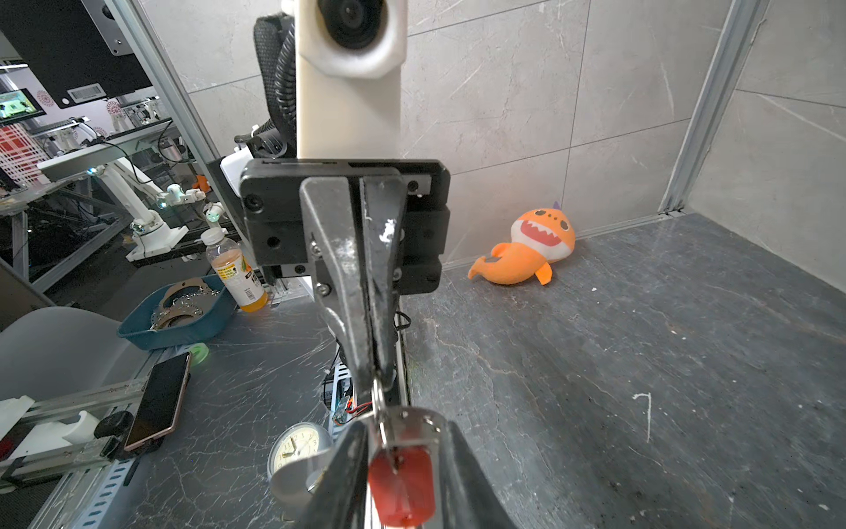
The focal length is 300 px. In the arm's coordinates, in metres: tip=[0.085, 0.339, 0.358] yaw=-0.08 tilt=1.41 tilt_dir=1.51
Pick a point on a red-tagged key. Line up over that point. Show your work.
Red-tagged key: at (399, 486)
Spot straight below the gripper: below the picture
Gap right in the picture: about -0.001 m
Gap up in the picture: about -0.012 m, after correcting for the viewing angle (in raw pixels, the point is above the landing spot)
Picture right, in the arm's axes = (cos(yaw), sin(yaw)) = (cos(-0.08), sin(-0.08)) = (0.997, -0.080)
Picture up, in the arm's axes = (-sin(yaw), cos(yaw)) = (0.080, 0.997)
Move = gap right * picture right + gap up * picture up = -0.001 * (0.997, -0.080) + (-0.012) * (0.080, 0.997) = (-0.002, -0.012) m
New position = tip + move = (0.085, 0.339) + (-0.002, -0.012) = (0.083, 0.327) m
Distance to move = sqrt((-0.002)^2 + (-0.012)^2) = 0.012 m
Lined up to begin with (within 0.02 m)? 0.012 < 0.02, so yes
